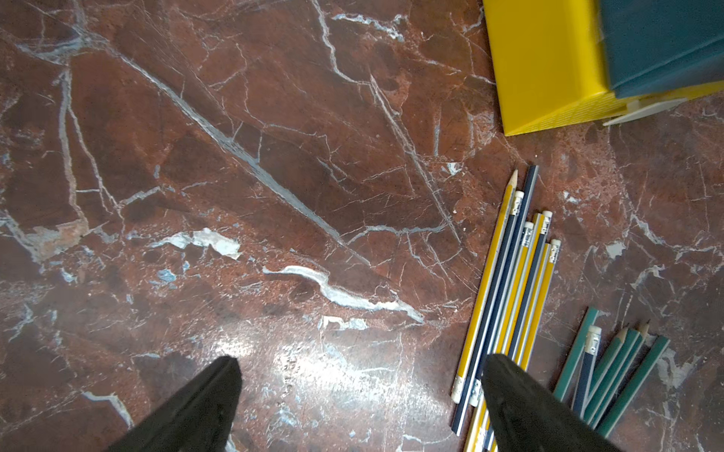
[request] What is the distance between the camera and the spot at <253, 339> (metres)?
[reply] About 0.178 m
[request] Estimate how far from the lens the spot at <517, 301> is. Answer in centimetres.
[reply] About 20.8 cm
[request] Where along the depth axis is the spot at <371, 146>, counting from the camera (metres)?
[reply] About 0.192 m
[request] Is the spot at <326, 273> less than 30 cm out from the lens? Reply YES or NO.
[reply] YES
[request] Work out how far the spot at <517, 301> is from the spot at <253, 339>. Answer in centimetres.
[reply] About 20.8 cm
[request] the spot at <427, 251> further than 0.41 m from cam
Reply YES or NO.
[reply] NO
